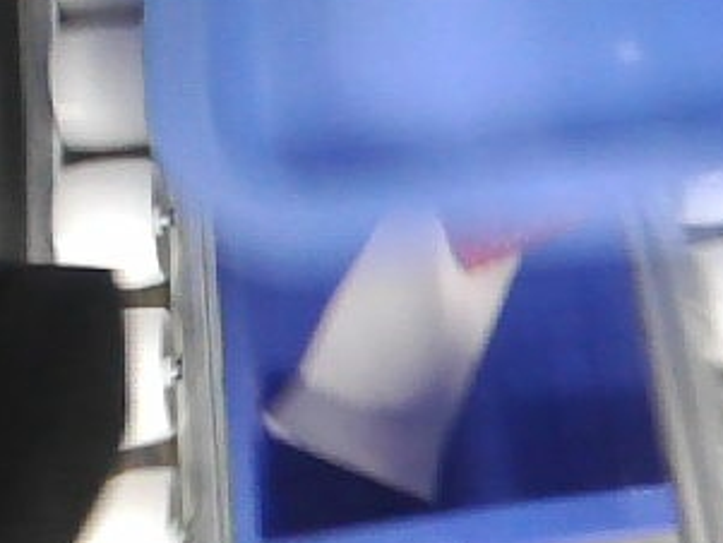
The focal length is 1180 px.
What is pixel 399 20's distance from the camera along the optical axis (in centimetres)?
29.1

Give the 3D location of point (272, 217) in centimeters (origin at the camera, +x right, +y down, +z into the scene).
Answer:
(-1.7, -1.0, 22.9)

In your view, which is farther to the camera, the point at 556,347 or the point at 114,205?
the point at 556,347

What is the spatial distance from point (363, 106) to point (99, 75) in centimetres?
7.2

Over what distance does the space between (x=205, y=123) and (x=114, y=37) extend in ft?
0.302

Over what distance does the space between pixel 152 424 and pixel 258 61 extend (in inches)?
3.60

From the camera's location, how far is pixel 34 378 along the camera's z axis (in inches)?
4.17

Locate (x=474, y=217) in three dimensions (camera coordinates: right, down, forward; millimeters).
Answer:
(23, -11, 244)

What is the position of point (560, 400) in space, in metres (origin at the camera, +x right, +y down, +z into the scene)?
(0.142, 0.091, 0.860)

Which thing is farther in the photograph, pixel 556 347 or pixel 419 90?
pixel 556 347

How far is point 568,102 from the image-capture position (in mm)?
286

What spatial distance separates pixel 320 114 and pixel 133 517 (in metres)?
0.100

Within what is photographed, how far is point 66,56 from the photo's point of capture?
1.030 feet

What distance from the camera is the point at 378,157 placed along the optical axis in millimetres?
280

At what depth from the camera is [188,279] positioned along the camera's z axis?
30.8 centimetres

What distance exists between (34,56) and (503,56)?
0.407 ft

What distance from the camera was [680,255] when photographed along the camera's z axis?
0.971 ft

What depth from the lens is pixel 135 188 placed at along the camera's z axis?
29.8 centimetres

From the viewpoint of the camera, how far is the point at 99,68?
30.7cm

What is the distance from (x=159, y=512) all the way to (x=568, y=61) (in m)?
0.143
